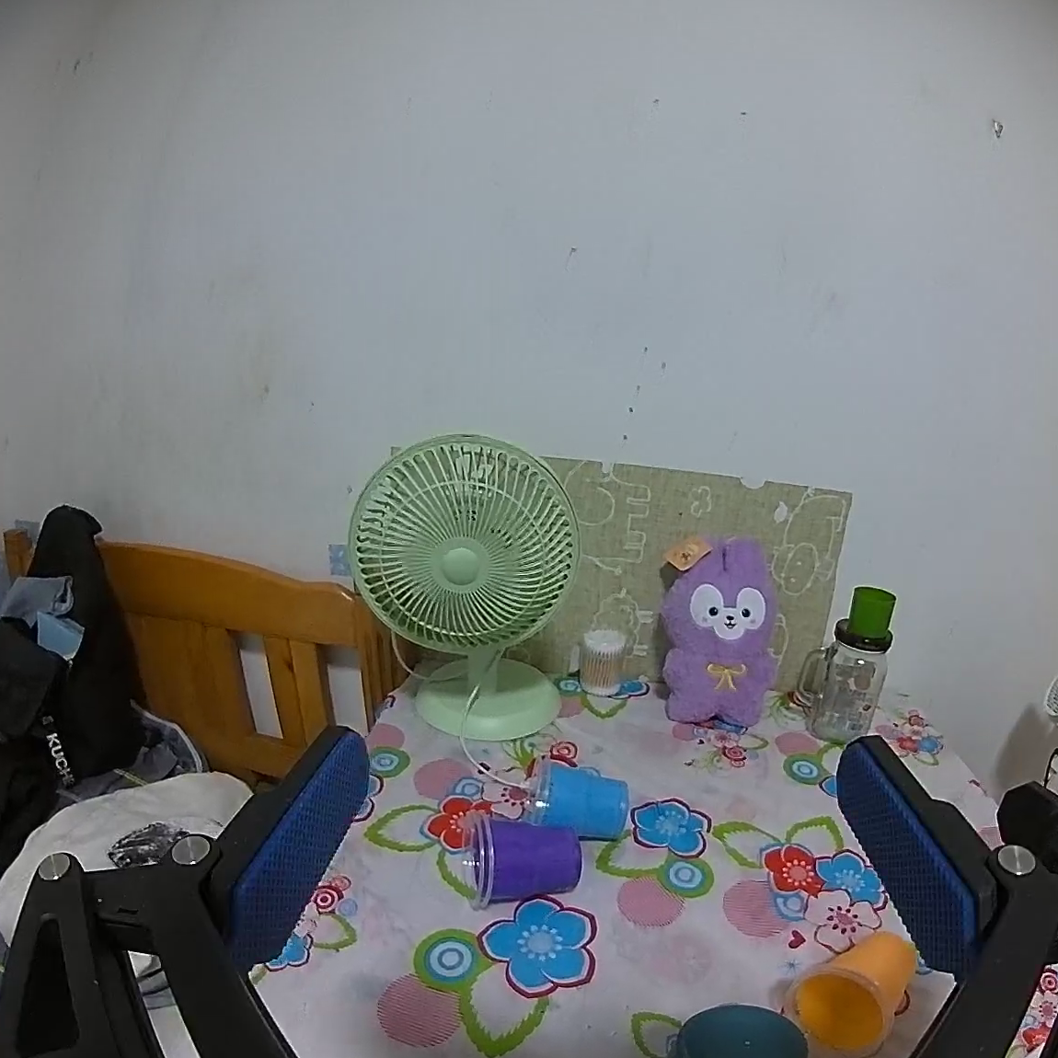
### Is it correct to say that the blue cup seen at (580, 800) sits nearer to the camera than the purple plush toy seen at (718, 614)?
yes

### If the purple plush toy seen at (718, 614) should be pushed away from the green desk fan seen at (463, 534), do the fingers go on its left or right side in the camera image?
left

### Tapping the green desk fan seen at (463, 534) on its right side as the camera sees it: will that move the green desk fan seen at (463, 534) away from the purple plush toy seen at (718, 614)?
yes

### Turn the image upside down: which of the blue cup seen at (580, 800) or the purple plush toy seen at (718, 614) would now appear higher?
the blue cup

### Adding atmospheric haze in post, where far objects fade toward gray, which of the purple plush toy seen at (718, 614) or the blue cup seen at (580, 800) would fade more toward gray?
the purple plush toy

